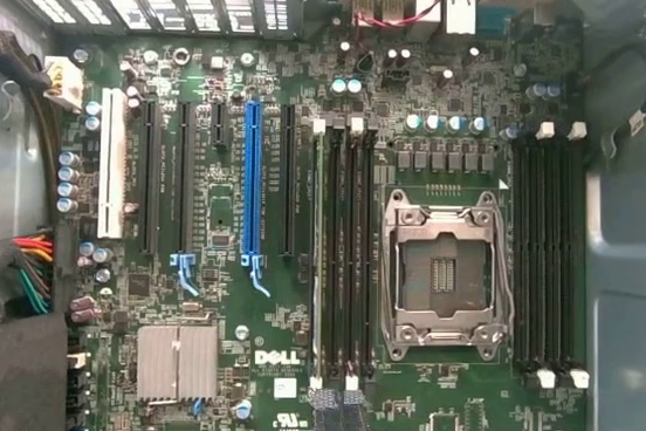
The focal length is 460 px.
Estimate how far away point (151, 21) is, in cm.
26.7
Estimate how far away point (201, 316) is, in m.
0.27
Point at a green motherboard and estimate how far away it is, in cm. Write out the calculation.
Pixel: (265, 132)
Endpoints: (80, 269), (517, 255)
Apparent size = √((517 − 80)² + (269 − 255)²) = 437 px
Actual size ≈ 26.5 cm
Depth = focal length × actual size / apparent size = 460 × 26.5 / 437 = 27.9 cm
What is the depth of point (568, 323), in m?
0.28
